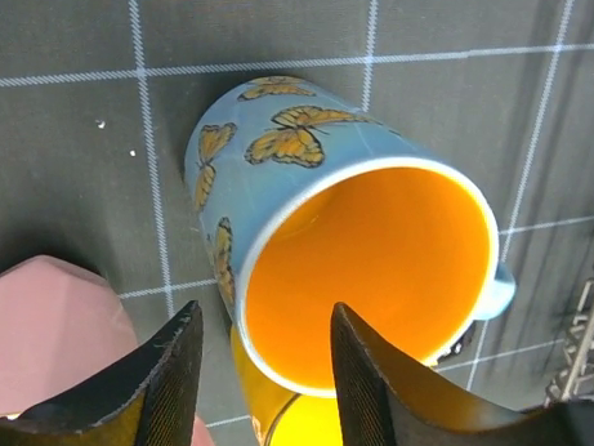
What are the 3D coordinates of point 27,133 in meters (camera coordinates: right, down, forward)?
(-0.111, -0.037, 0.205)

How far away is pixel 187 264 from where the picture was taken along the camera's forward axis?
25.6cm

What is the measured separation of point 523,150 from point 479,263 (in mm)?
159

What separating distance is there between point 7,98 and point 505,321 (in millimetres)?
332

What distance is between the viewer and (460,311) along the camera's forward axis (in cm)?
17.1

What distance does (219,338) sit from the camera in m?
0.284

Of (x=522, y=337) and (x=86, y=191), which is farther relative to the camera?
(x=522, y=337)

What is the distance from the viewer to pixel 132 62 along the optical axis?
0.207m

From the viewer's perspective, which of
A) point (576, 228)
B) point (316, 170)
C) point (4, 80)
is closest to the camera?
point (316, 170)

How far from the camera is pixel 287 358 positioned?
0.533 ft

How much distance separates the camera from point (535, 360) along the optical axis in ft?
1.295

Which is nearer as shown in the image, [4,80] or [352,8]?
[4,80]

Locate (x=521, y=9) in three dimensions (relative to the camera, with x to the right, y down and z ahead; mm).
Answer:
(109, -104, 255)

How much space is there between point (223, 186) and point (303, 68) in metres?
0.093

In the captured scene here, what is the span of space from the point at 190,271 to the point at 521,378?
11.41 inches

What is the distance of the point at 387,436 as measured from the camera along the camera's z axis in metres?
0.070

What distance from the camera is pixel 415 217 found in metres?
0.188

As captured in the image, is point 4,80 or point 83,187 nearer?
point 4,80

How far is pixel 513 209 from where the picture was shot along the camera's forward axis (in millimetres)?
314

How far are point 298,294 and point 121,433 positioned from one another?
0.153 metres

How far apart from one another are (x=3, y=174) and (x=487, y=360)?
0.336 m

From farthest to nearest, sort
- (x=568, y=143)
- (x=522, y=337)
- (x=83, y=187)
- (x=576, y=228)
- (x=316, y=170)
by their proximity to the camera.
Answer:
(x=522, y=337), (x=576, y=228), (x=568, y=143), (x=83, y=187), (x=316, y=170)

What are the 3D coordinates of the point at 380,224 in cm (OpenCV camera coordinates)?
(3.5, 0.1, 21.4)
